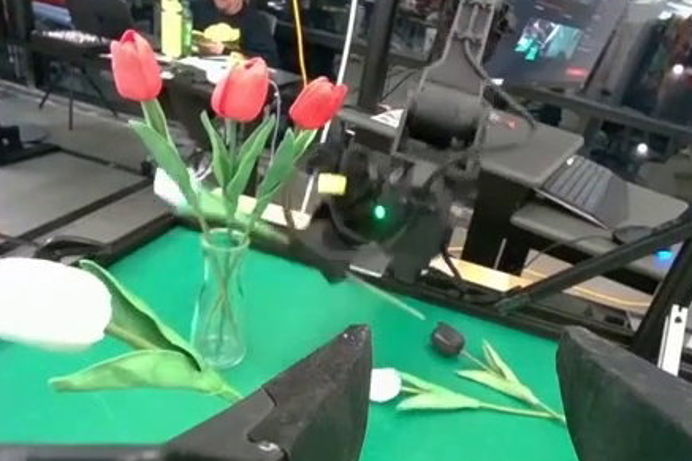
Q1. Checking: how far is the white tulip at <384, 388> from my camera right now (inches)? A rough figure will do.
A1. 22in

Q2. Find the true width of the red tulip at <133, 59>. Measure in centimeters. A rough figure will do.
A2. 3cm

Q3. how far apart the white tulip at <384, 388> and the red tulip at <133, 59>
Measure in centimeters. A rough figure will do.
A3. 38cm

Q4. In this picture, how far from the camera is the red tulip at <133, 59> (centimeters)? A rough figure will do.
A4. 36cm

